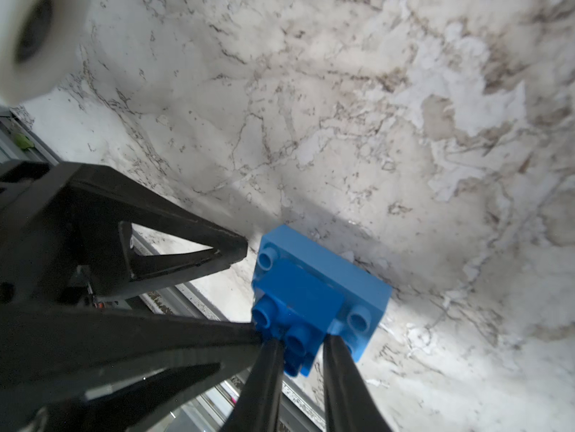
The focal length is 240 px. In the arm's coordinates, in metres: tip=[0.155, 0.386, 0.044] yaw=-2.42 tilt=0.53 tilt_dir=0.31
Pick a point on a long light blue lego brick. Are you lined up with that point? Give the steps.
Long light blue lego brick: at (327, 269)
Where the gripper would land: (298, 352)
Gap right in the picture ~ 0.003 m
Gap up in the picture ~ 0.024 m
Picture right, in the arm's axes = (cos(yaw), sin(yaw)) = (cos(-2.42), sin(-2.42)) = (-0.751, -0.661)
Picture up, in the arm's axes = (-sin(yaw), cos(yaw)) = (0.661, -0.751)
Move = gap right * picture right + gap up * picture up = 0.003 * (-0.751, -0.661) + 0.024 * (0.661, -0.751) = (0.014, -0.020) m
Goal = tip + move = (0.155, 0.386) + (0.014, -0.020) = (0.169, 0.366) m
Length of the move = sqrt(0.014**2 + (-0.020)**2) = 0.024 m
Lined up (within 0.02 m)? 0.024 >= 0.02, so no
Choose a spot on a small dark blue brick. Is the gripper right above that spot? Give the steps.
Small dark blue brick: at (302, 295)
Where the gripper would land: (298, 352)
Gap right in the picture ~ -0.002 m
Gap up in the picture ~ 0.020 m
Picture right, in the arm's axes = (cos(yaw), sin(yaw)) = (cos(-2.42), sin(-2.42)) = (-0.751, -0.661)
Picture up, in the arm's axes = (-sin(yaw), cos(yaw)) = (0.661, -0.751)
Move = gap right * picture right + gap up * picture up = -0.002 * (-0.751, -0.661) + 0.020 * (0.661, -0.751) = (0.015, -0.014) m
Goal = tip + move = (0.155, 0.386) + (0.015, -0.014) = (0.170, 0.372) m
Length of the move = sqrt(0.015**2 + (-0.014)**2) = 0.021 m
Lined up (within 0.02 m)? 0.021 >= 0.02, so no
